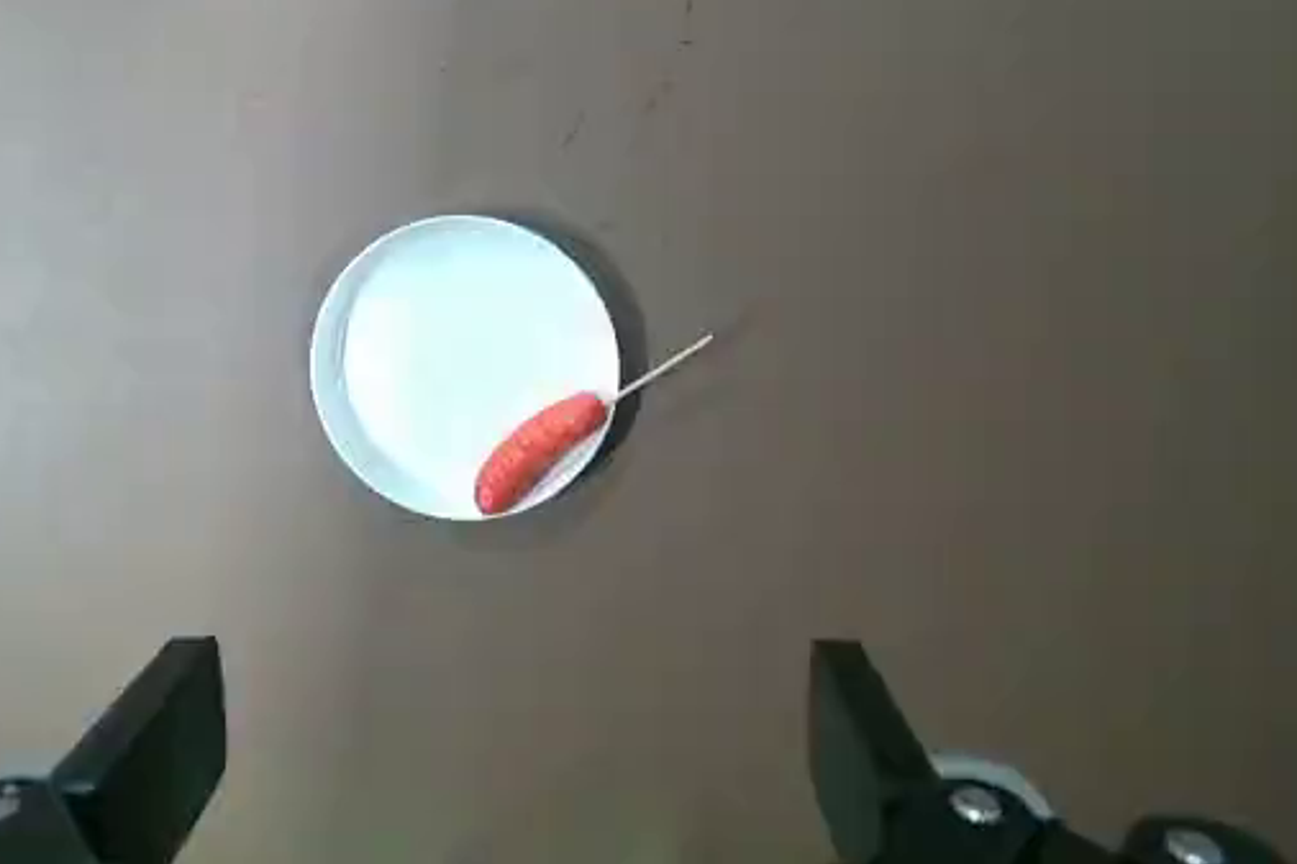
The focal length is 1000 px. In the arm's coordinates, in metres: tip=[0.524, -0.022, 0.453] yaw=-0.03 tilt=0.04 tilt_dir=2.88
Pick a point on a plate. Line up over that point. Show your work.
Plate: pixel (462, 324)
Going straight down, the gripper lands at: (591, 316)
Gap right in the picture ~ -0.077 m
Gap up in the picture ~ -0.005 m
Picture right, in the arm's axes = (cos(yaw), sin(yaw)) = (cos(-0.03), sin(-0.03)) = (1.000, -0.030)
Picture up, in the arm's axes = (-sin(yaw), cos(yaw)) = (0.030, 1.000)
Move = gap right * picture right + gap up * picture up = -0.077 * (1.000, -0.030) + (-0.005) * (0.030, 1.000) = (-0.077, -0.003) m
Target = tip + move = (0.524, -0.022) + (-0.077, -0.003) = (0.447, -0.025) m
Length of the move = sqrt((-0.077)**2 + (-0.003)**2) = 0.077 m
Lined up before the move (within 0.02 m)? 0.077 >= 0.02, so no
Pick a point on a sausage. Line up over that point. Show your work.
Sausage: pixel (565, 424)
Going straight down, the gripper lands at: (591, 316)
Gap right in the picture ~ -0.015 m
Gap up in the picture ~ -0.061 m
Picture right, in the arm's axes = (cos(yaw), sin(yaw)) = (cos(-0.03), sin(-0.03)) = (1.000, -0.030)
Picture up, in the arm's axes = (-sin(yaw), cos(yaw)) = (0.030, 1.000)
Move = gap right * picture right + gap up * picture up = -0.015 * (1.000, -0.030) + (-0.061) * (0.030, 1.000) = (-0.017, -0.061) m
Target = tip + move = (0.524, -0.022) + (-0.017, -0.061) = (0.507, -0.083) m
Length of the move = sqrt((-0.017)**2 + (-0.061)**2) = 0.063 m
Lined up before the move (within 0.02 m)? 0.063 >= 0.02, so no
